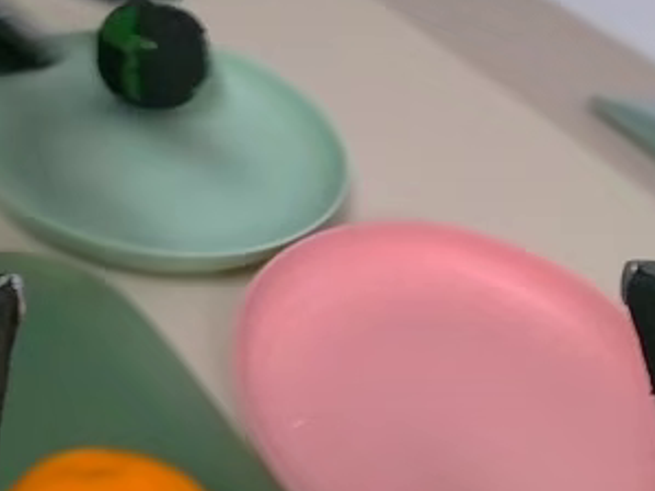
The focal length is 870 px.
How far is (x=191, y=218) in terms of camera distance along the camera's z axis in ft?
1.322

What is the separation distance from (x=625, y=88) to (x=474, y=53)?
117 mm

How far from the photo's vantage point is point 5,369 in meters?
0.094

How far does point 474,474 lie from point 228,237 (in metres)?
0.150

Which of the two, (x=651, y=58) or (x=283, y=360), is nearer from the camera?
(x=283, y=360)

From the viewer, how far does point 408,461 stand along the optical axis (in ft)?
1.079

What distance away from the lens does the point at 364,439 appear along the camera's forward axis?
0.331m

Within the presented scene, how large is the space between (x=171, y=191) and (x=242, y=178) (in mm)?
40

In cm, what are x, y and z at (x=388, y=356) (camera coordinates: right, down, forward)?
(2.5, 4.7, 36.9)

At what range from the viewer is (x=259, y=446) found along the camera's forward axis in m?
0.311

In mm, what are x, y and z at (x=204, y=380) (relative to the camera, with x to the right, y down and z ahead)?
(-48, 52, 332)

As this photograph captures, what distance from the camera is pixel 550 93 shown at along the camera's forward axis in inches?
24.77

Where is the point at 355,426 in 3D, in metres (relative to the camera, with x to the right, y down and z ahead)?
(0.010, 0.070, 0.335)

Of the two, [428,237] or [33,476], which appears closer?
[33,476]

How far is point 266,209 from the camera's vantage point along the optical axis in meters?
0.420

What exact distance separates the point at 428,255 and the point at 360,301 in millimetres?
46

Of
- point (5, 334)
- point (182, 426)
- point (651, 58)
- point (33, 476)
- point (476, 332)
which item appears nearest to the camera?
point (5, 334)

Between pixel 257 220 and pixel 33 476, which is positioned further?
pixel 257 220

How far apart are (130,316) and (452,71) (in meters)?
0.350

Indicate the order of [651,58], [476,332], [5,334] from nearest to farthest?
[5,334] < [476,332] < [651,58]

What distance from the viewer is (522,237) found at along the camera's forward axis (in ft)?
1.548

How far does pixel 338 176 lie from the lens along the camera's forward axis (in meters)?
0.443

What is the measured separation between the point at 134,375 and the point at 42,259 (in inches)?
2.85
